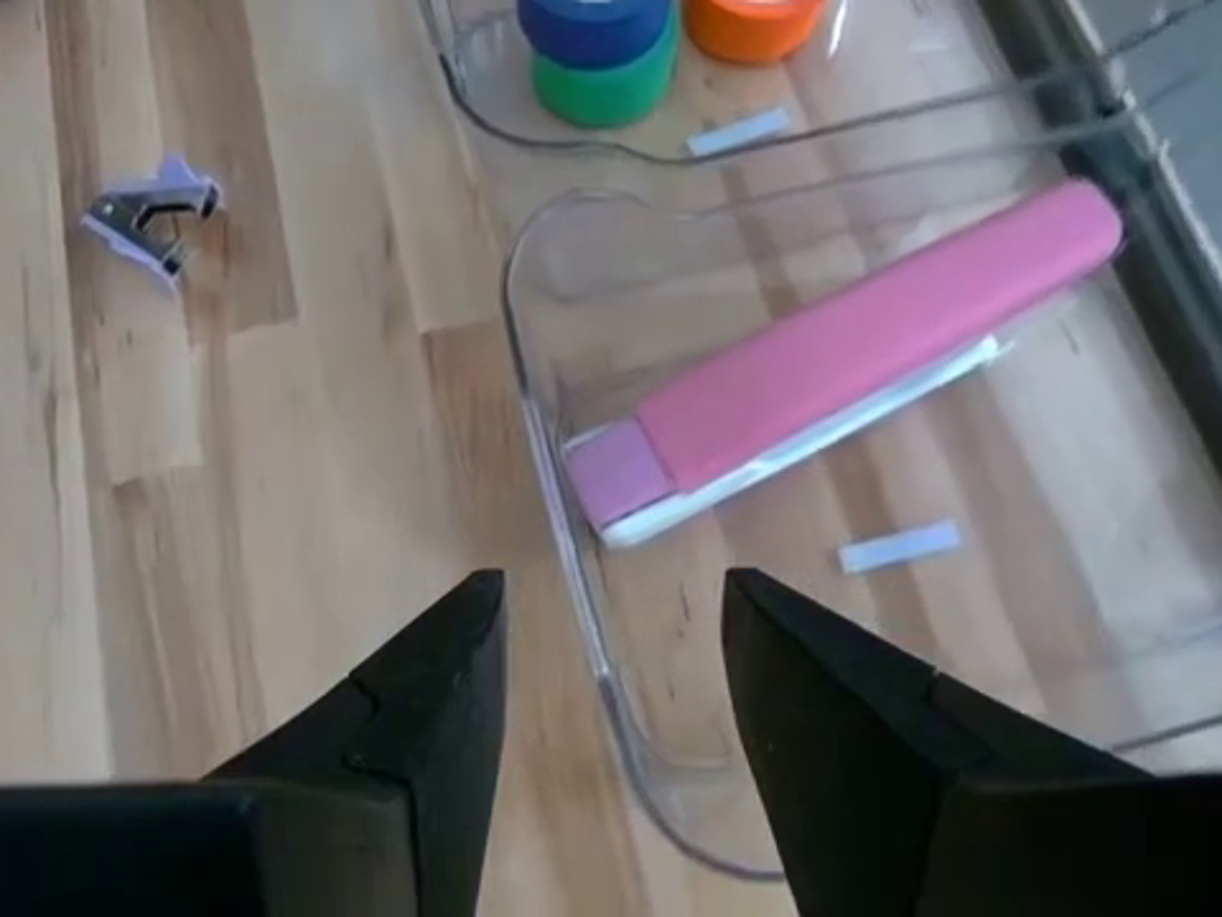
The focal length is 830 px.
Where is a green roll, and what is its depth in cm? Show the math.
Position in the image: (591, 98)
Edges: (540, 102), (672, 63)
Apparent span = √((672 − 540)² + (102 − 63)²) = 138 px
Physical span ≈ 5.6 cm
Distance = focal length × physical span / apparent span = 830 × 5.6 / 138 = 33.7 cm
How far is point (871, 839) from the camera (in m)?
0.069
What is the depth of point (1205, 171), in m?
0.305
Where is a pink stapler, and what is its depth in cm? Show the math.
Position in the image: (884, 342)
Edges: (581, 500), (1118, 218)
Apparent span = √((1118 − 581)² + (500 − 218)²) = 607 px
Physical span ≈ 17.6 cm
Distance = focal length × physical span / apparent span = 830 × 17.6 / 607 = 24.1 cm
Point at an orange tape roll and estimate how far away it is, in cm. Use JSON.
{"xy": [744, 42], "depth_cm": 34.3}
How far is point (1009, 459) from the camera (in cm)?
30.3
